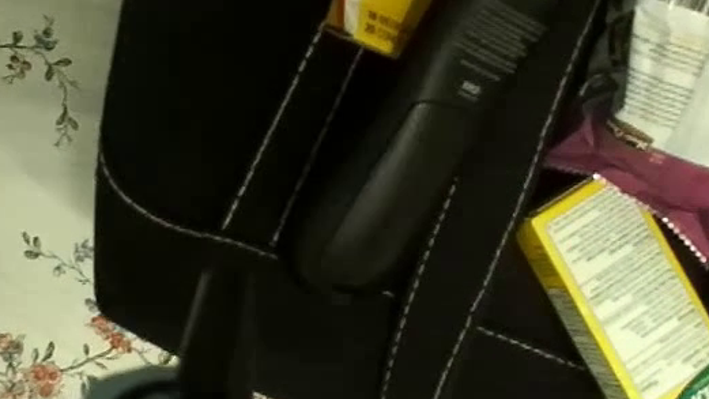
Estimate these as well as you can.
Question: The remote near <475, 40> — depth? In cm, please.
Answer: 33.8 centimetres

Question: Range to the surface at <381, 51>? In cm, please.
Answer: 35.5 centimetres

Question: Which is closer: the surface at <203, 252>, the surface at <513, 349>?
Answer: The surface at <203, 252>

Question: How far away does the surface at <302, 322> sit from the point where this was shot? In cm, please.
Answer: 39.2 centimetres

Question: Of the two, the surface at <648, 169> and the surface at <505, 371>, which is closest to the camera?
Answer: The surface at <648, 169>

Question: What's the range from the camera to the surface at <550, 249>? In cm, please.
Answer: 37.4 centimetres

